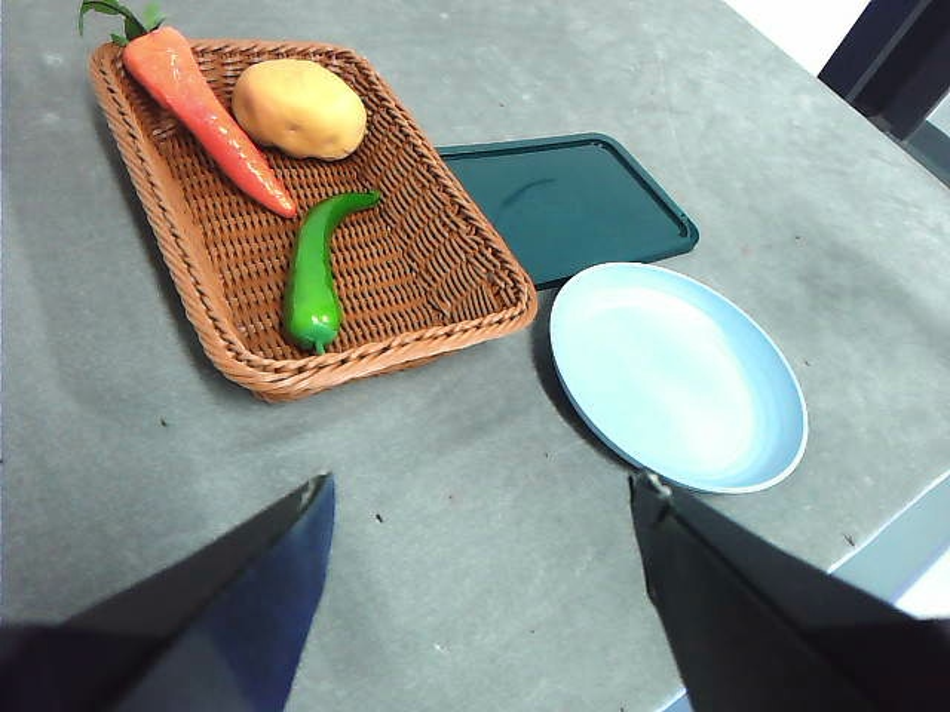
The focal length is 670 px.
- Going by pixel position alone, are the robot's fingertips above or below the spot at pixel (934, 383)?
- below
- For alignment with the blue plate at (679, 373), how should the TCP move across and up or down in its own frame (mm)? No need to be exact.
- right 144 mm, down 115 mm
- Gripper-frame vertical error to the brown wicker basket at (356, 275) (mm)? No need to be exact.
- down 33 mm
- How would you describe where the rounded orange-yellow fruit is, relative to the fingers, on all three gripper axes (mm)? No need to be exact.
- left 126 mm, up 69 mm, forward 370 mm
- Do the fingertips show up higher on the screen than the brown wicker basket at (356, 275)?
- nope
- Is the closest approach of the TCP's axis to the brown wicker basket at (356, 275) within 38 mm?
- nope
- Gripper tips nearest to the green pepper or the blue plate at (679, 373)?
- the green pepper
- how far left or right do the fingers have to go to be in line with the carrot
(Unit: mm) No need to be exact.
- left 177 mm
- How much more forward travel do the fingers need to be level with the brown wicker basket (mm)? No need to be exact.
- 319 mm
